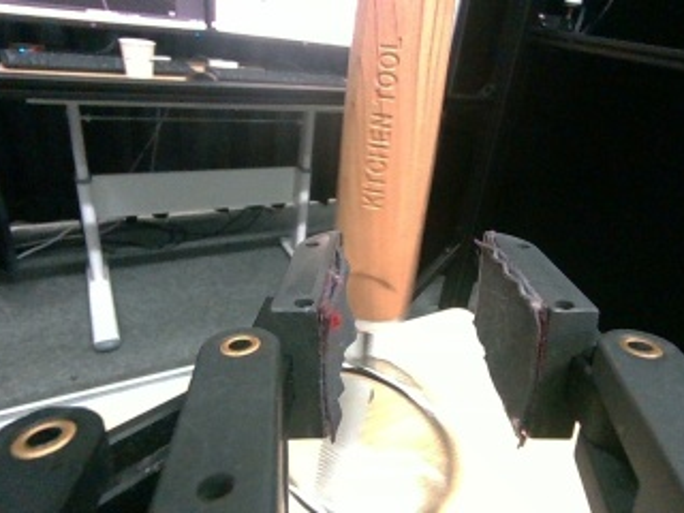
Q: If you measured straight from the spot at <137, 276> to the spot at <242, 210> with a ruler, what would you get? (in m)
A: 0.69 m
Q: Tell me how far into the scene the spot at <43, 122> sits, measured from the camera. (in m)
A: 1.72 m
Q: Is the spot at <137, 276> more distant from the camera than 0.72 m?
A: yes
